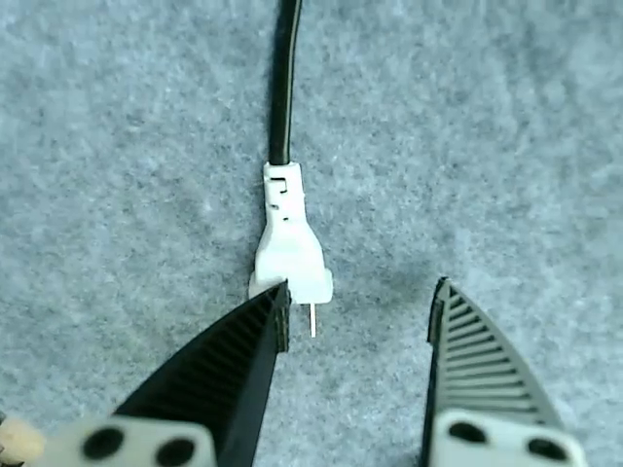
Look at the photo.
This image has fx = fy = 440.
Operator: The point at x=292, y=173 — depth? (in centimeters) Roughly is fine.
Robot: 13 cm
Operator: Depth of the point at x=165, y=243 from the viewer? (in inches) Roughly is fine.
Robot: 6 in
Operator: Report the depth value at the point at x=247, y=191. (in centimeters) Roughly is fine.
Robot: 13 cm
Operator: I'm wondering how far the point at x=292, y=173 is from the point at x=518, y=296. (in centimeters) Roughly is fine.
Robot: 8 cm
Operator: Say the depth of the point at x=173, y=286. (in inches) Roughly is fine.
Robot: 6 in
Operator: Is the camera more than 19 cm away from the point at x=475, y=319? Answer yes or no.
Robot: no
